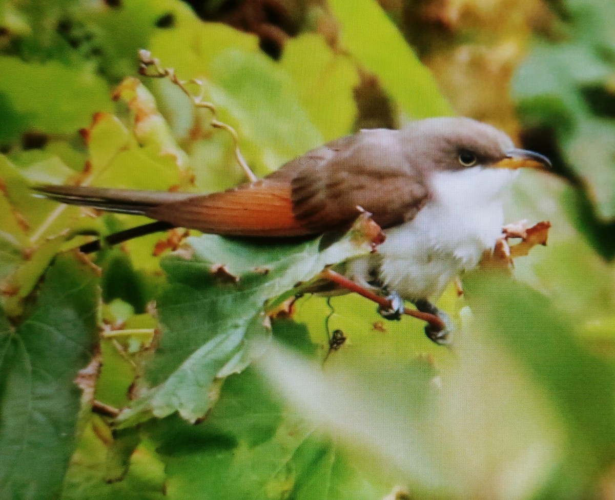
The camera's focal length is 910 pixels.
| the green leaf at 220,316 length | 0.14 metres. |
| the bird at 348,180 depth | 0.46 metres. |
